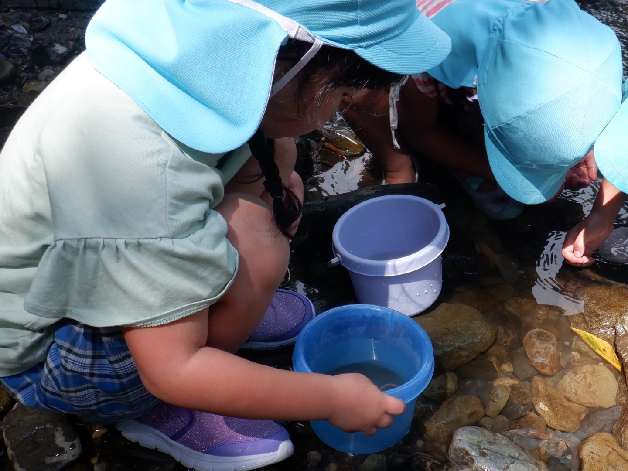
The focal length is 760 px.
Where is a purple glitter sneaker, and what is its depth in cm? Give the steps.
Position in the image: (209, 438)
Edges: (117, 425), (291, 450)
Apparent size = √((291 - 117)² + (450 - 425)²) = 176 px
Physical size ≈ 17.9 cm
Depth = focal length · physical size / apparent size = 760 · 17.9 / 176 = 77.3 cm
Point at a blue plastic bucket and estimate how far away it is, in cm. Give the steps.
Position in the image: (367, 348)
Edges: (348, 306), (393, 444)
Apparent size = √((393 - 348)² + (444 - 306)²) = 145 px
Physical size ≈ 15.8 cm
Depth = focal length · physical size / apparent size = 760 · 15.8 / 145 = 82.8 cm
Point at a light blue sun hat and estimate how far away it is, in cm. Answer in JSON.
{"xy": [533, 84], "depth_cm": 79.3}
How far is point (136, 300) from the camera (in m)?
0.585
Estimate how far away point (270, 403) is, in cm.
65.6
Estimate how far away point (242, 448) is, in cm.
76.2
